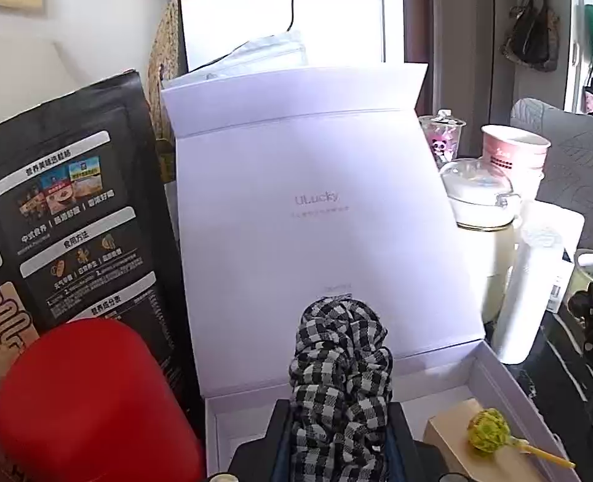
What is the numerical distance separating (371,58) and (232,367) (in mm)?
797

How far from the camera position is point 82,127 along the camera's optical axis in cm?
20.7

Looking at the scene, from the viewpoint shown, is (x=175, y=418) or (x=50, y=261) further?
(x=50, y=261)

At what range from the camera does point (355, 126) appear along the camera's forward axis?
0.327m

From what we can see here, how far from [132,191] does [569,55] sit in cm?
195.5

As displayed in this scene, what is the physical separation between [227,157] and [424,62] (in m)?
3.687

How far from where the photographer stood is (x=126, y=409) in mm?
144

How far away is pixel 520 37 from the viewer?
1.605 metres

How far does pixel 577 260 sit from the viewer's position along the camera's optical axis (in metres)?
0.366

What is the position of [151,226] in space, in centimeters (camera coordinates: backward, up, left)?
(-24.4, 1.3, 9.8)

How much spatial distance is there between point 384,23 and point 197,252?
2.530 feet

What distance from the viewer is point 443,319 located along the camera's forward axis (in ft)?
0.877

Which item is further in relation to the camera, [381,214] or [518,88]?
[518,88]

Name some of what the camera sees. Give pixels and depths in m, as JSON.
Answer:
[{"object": "checked scrunchie", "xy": [338, 438], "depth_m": 0.093}, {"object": "red container", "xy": [90, 414], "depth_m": 0.135}, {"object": "white box", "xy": [515, 391], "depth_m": 0.220}, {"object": "green-headed stick", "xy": [491, 433], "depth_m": 0.187}]

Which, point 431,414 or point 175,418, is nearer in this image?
point 175,418

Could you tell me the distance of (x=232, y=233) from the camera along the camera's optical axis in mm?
287

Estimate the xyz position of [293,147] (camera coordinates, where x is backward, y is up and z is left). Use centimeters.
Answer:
(-31.7, 8.0, 0.4)

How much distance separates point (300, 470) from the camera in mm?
88
